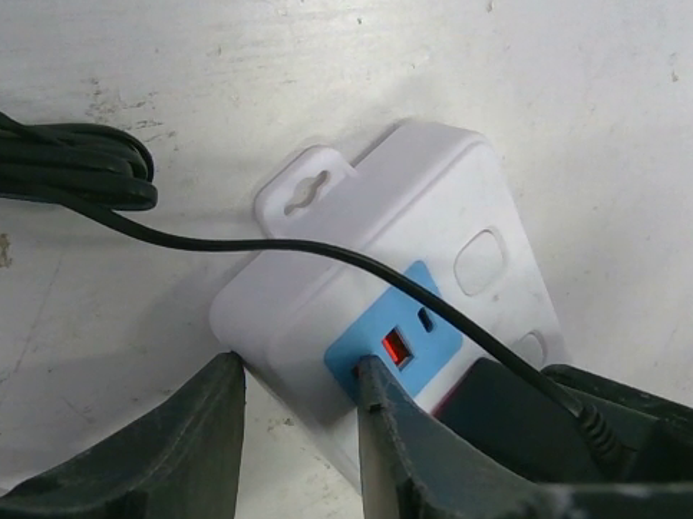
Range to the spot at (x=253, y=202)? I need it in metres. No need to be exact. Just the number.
0.15
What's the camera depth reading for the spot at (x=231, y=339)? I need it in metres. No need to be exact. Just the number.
0.14
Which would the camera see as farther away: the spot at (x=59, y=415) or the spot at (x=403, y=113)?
spot at (x=403, y=113)
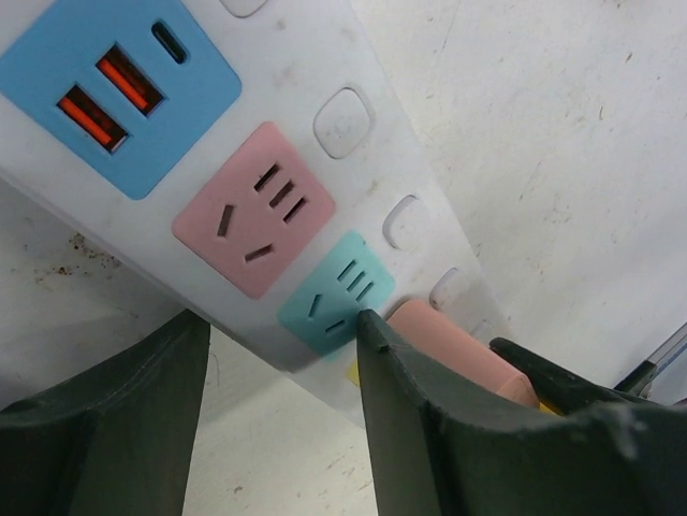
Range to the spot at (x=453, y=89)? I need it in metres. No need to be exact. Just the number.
0.18
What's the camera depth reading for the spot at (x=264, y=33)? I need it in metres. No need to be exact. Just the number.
0.09
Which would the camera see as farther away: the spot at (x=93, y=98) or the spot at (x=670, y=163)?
spot at (x=670, y=163)
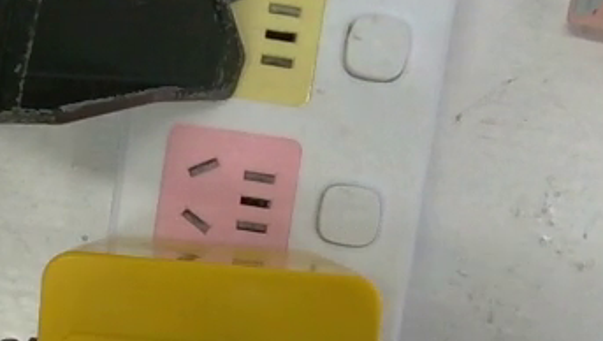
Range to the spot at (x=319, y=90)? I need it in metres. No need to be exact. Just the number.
0.20
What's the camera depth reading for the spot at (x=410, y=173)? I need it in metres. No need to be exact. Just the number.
0.20
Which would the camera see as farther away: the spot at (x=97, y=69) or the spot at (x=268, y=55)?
spot at (x=268, y=55)
